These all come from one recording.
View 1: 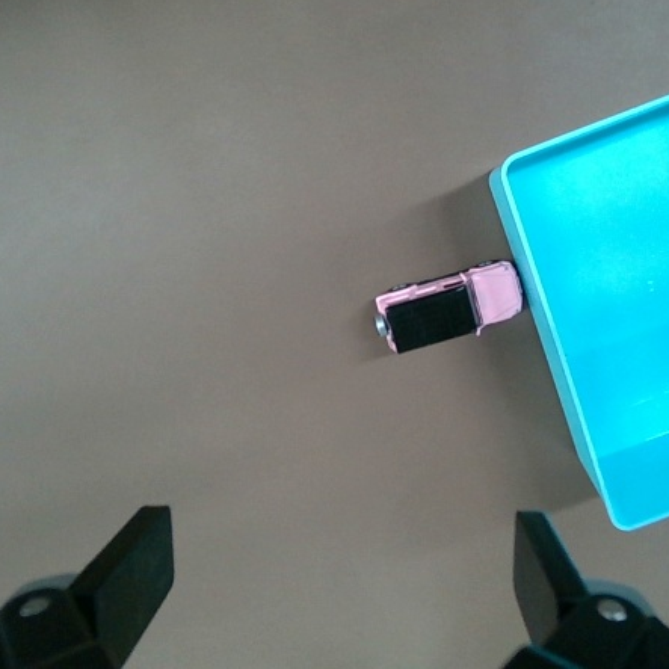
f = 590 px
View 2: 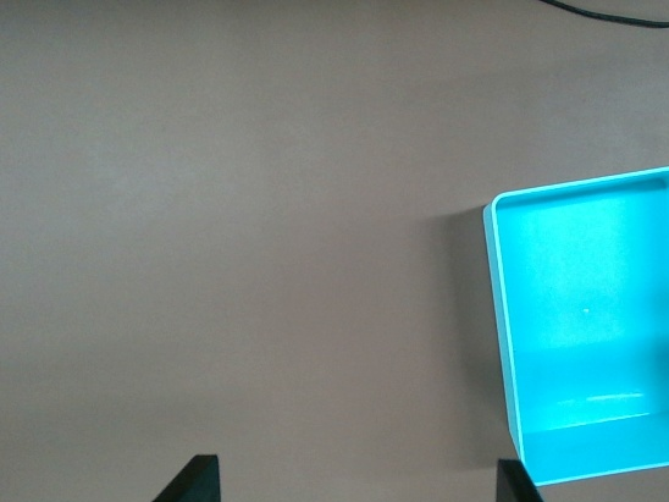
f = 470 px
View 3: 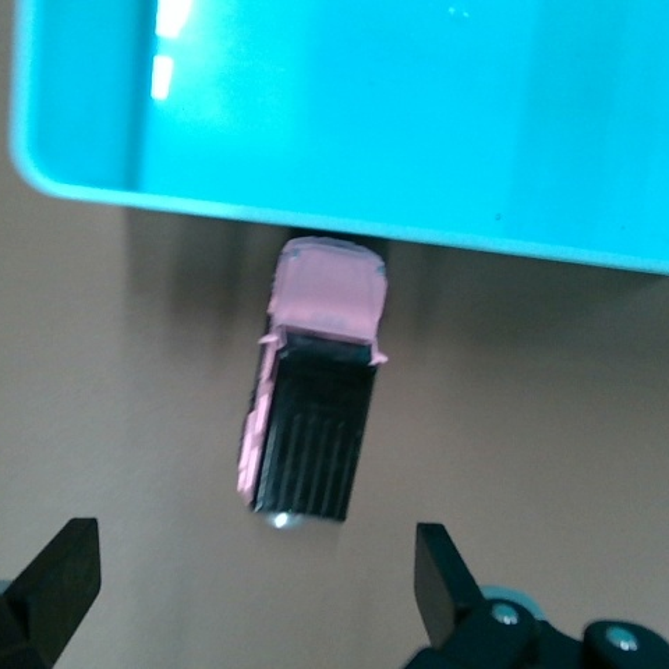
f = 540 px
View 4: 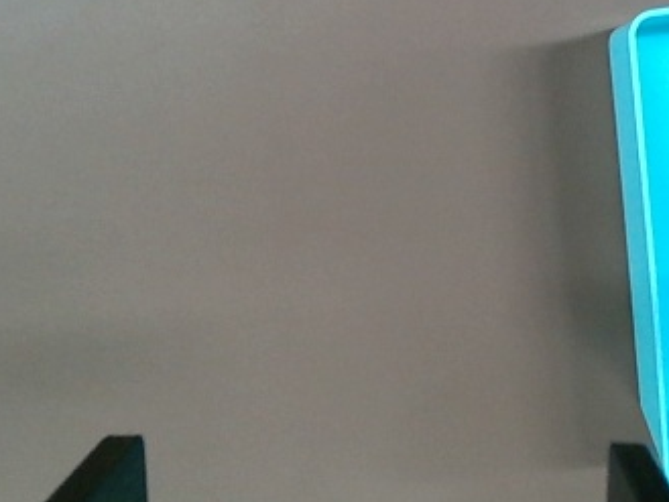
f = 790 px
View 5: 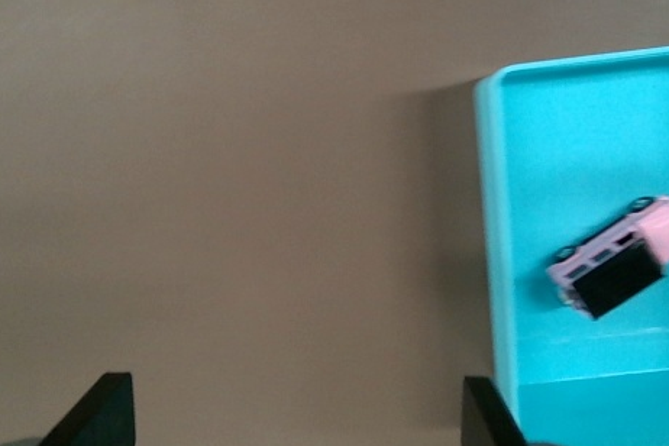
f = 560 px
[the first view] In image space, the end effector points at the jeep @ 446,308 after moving up.
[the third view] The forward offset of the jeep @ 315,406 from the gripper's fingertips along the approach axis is 0.07m.
